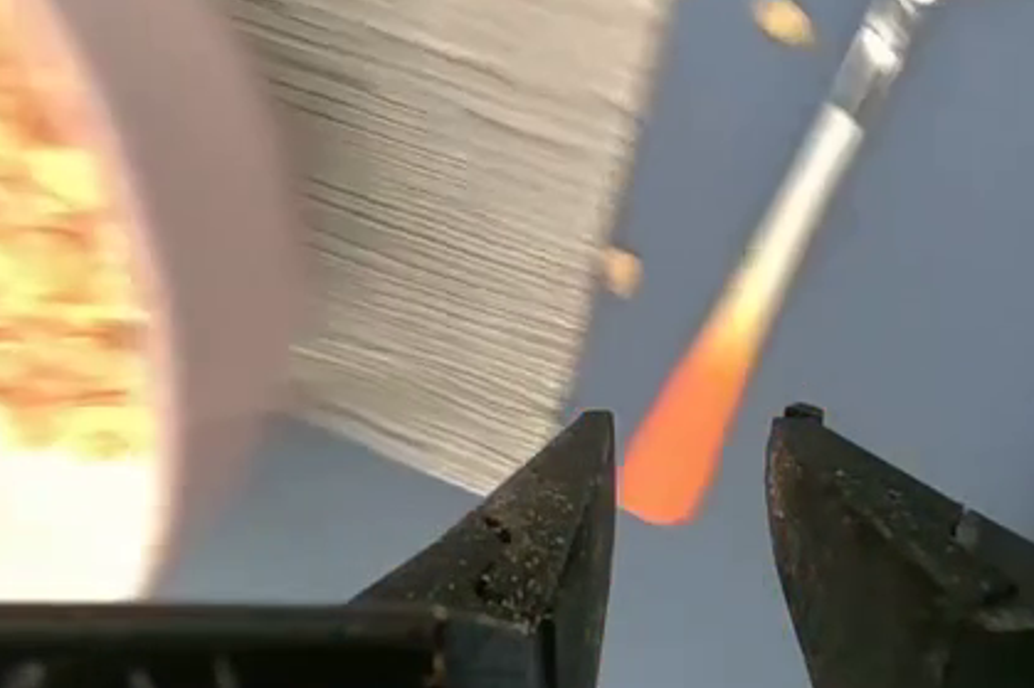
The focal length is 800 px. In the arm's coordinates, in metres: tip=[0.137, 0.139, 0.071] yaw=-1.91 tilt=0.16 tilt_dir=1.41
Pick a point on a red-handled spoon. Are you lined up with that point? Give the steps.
Red-handled spoon: at (805, 225)
Going straight down, the gripper lands at: (709, 261)
Error right in the picture ≈ 0.020 m
Error up in the picture ≈ 0.010 m
Picture right, in the arm's axes = (cos(yaw), sin(yaw)) = (cos(-1.91), sin(-1.91)) = (-0.333, -0.943)
Picture up, in the arm's axes = (-sin(yaw), cos(yaw)) = (0.943, -0.333)
Move = error right × picture right + error up × picture up = 0.020 × (-0.333, -0.943) + 0.010 × (0.943, -0.333) = (0.003, -0.022) m
New position = tip + move = (0.137, 0.139) + (0.003, -0.022) = (0.140, 0.117) m
Distance to move = √(0.003² + (-0.022)²) = 0.022 m
Lined up (within 0.02 m)? 0.022 ≥ 0.02, so no
